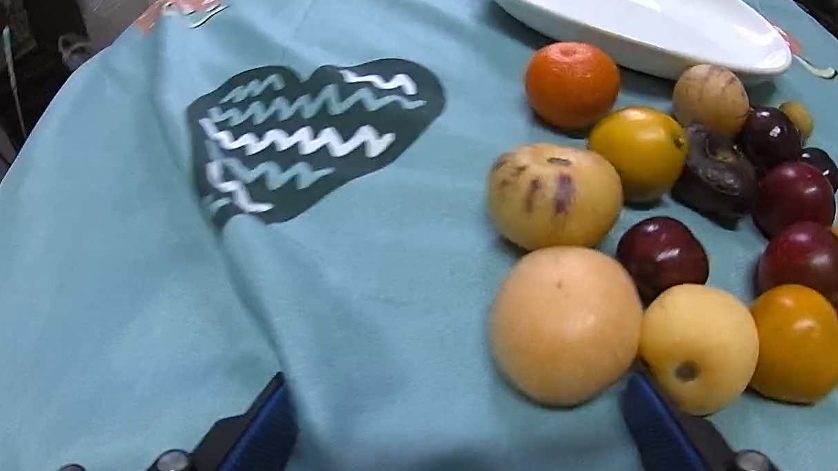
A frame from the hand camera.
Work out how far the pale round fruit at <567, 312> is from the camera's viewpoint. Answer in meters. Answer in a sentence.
The pale round fruit at <567, 312> lies at roughly 0.101 m from the camera.
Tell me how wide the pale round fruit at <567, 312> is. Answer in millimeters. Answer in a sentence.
Edge to edge, the pale round fruit at <567, 312> spans 40 mm.
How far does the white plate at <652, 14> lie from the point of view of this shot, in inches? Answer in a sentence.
From the lens, the white plate at <652, 14> is about 11.1 in away.
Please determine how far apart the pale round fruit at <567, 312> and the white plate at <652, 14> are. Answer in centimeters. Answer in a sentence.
The Euclidean distance from the pale round fruit at <567, 312> to the white plate at <652, 14> measures 31.0 cm.
